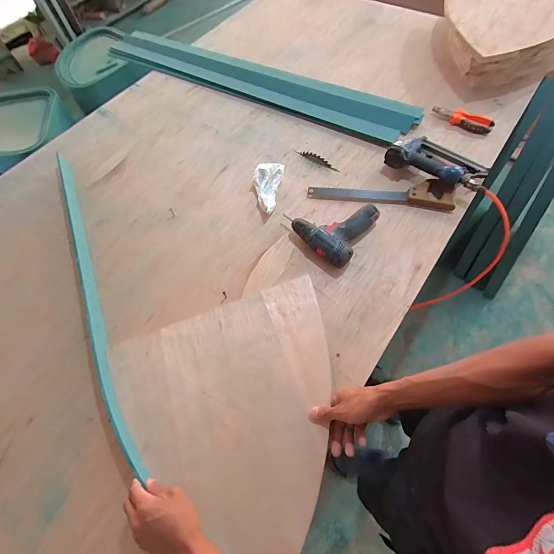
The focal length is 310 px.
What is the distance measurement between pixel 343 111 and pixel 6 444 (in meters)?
1.173

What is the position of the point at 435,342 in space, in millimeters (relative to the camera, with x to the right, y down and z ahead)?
(723, 301, 1406)

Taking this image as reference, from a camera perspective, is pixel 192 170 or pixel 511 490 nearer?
pixel 511 490

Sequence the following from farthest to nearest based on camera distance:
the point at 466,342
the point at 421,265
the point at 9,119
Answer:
the point at 9,119 > the point at 466,342 > the point at 421,265

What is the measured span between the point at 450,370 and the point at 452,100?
88.3 centimetres

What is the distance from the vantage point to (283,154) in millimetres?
928

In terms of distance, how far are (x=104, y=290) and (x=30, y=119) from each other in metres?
1.747

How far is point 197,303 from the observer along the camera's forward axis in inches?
27.07

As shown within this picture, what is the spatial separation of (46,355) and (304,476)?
602 millimetres

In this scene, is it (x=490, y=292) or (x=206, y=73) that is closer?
(x=206, y=73)

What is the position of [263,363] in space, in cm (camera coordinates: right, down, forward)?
(-2.6, 17.1, 60.7)

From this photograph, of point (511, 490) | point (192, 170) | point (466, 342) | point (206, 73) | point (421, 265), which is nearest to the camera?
point (511, 490)

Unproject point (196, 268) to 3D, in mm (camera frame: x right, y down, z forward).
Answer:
(-194, -21, 739)

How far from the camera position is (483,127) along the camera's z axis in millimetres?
878

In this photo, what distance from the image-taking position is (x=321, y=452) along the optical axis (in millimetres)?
533

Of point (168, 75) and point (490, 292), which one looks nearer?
point (168, 75)

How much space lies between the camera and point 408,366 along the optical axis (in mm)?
1369

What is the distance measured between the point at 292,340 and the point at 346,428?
18.2 cm

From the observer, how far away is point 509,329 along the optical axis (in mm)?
1409

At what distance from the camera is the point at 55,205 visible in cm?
92.2

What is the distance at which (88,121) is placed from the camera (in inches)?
41.88

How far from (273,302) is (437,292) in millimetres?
1186

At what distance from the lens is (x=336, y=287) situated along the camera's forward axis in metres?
0.709
